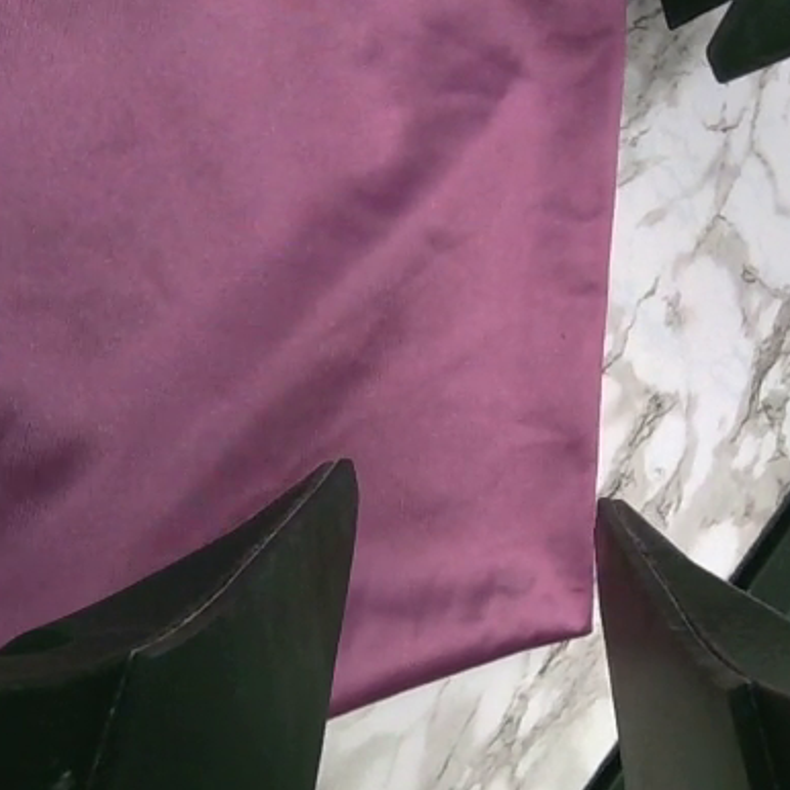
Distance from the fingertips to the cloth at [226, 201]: five inches.
